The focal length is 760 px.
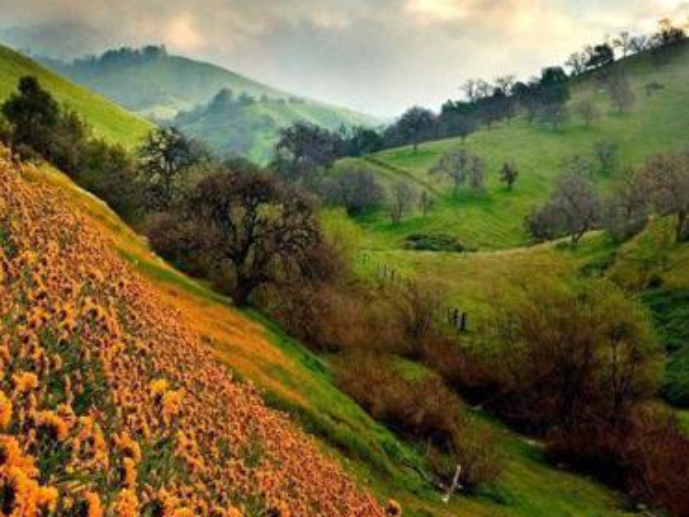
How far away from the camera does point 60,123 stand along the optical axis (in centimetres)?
7435

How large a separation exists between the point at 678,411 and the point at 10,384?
64.6m

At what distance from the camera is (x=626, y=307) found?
57879 mm

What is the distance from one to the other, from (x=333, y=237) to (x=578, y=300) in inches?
1069

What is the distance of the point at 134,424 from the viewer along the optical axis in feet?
28.1

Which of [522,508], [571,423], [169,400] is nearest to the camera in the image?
[169,400]

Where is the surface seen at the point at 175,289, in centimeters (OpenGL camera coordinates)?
(-951, -173, -4297)

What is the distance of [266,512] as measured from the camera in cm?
1072

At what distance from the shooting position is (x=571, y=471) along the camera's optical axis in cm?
5091

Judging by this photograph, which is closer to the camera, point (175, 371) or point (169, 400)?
point (169, 400)

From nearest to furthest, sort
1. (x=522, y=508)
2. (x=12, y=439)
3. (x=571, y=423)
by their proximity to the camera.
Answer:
(x=12, y=439) < (x=522, y=508) < (x=571, y=423)

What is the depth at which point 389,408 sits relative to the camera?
149ft

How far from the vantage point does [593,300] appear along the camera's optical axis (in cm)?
5826

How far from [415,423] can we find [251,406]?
90.7ft

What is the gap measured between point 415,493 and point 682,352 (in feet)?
173

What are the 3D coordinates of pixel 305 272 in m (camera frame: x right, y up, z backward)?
(-3.07, -1.11, -60.13)

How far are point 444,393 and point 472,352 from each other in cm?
1937

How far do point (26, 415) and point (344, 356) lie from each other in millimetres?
48622

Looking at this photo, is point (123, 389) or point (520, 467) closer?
point (123, 389)

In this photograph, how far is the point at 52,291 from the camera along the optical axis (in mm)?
11143

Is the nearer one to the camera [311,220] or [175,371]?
[175,371]

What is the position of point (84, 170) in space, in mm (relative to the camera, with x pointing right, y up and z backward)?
(-24189, 8210, -71307)

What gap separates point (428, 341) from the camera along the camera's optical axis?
6817 centimetres
